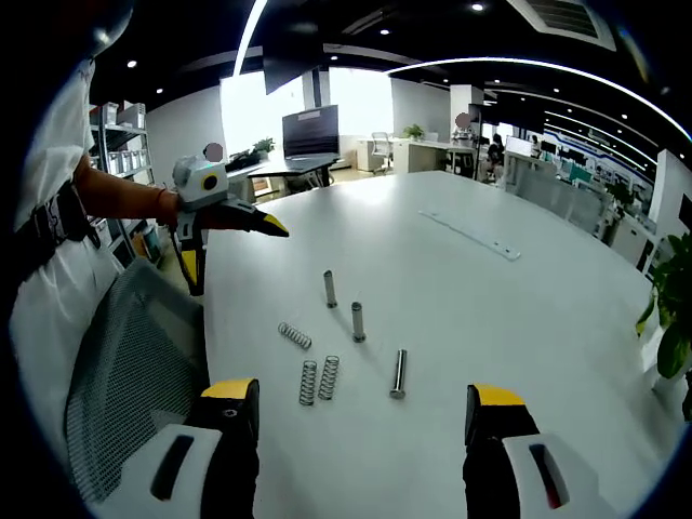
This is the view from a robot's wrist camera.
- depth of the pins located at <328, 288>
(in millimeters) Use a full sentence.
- The estimated depth of the pins located at <328, 288> from the camera is 315 mm.
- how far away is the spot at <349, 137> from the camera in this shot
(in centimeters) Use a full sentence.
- Along the camera's viewing axis, the spot at <349, 137> is 411.5 cm out.
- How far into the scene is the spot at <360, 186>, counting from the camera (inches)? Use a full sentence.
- From the lens, the spot at <360, 186> is about 33.8 in away.
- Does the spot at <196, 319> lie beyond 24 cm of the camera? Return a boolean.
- true
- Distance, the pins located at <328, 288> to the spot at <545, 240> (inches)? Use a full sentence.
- The real-world distance between the pins located at <328, 288> and the spot at <545, 240> is approximately 24.4 in.
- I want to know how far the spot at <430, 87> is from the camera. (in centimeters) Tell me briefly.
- The depth of the spot at <430, 87> is 406.5 cm.
